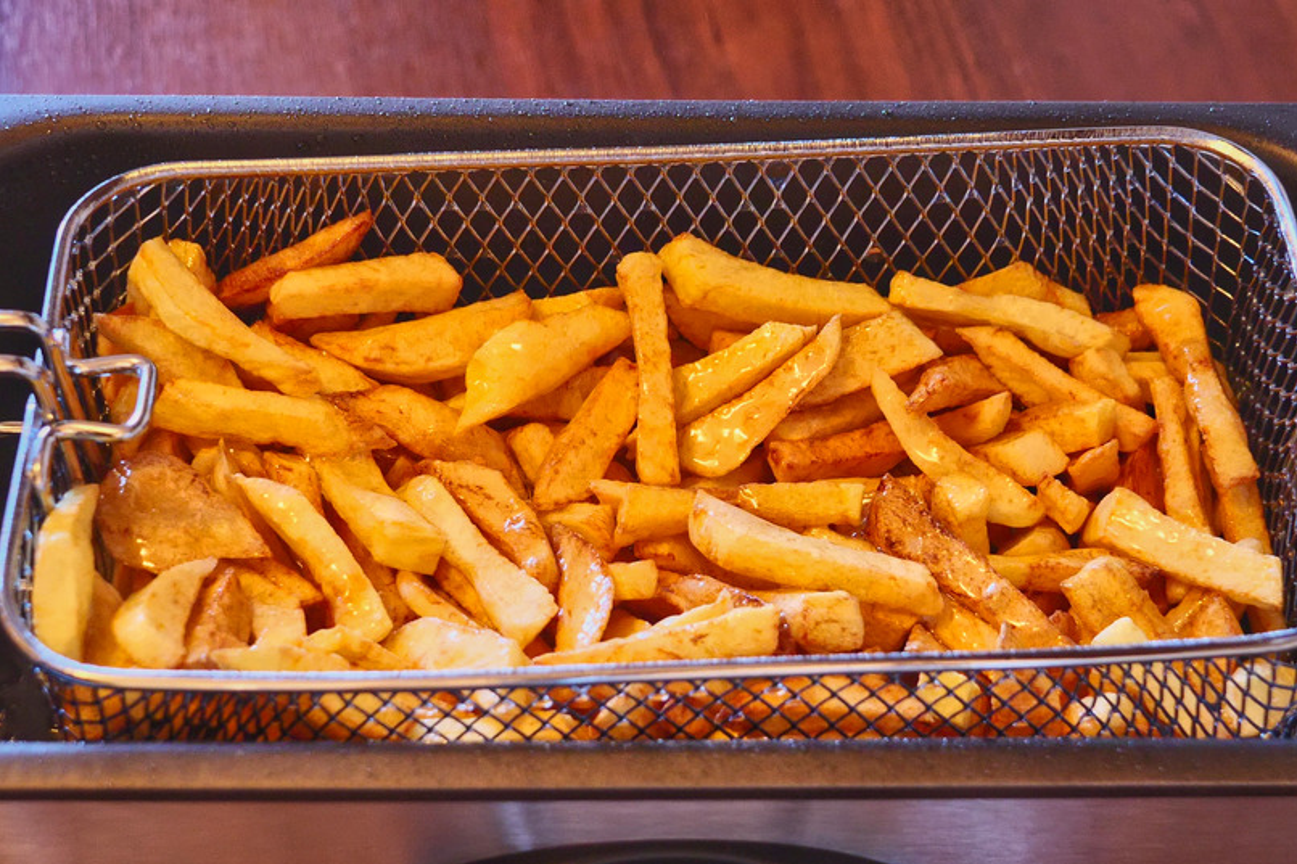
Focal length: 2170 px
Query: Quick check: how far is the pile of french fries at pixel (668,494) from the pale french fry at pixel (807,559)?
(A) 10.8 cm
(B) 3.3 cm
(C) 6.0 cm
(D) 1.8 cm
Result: (B)
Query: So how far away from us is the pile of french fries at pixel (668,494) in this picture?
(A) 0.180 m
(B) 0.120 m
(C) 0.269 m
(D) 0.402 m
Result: (D)
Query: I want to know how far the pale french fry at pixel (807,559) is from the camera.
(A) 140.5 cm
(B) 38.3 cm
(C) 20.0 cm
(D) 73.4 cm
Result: (B)
